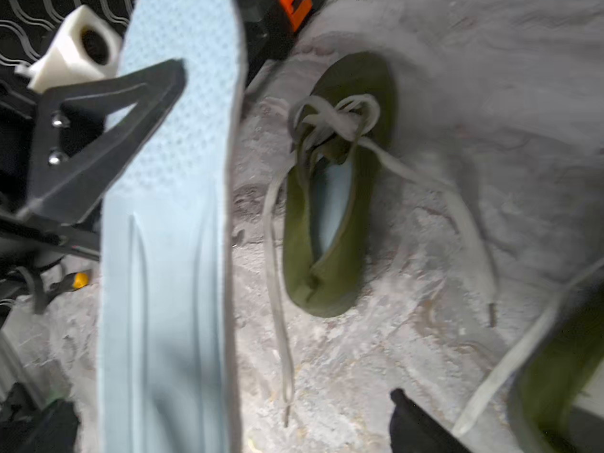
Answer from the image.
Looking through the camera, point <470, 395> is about 0.268 metres away.
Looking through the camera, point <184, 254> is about 0.105 metres away.
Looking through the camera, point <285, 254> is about 0.310 metres away.
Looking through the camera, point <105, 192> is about 0.131 metres away.
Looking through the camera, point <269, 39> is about 0.429 metres away.
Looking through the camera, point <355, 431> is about 0.281 metres away.
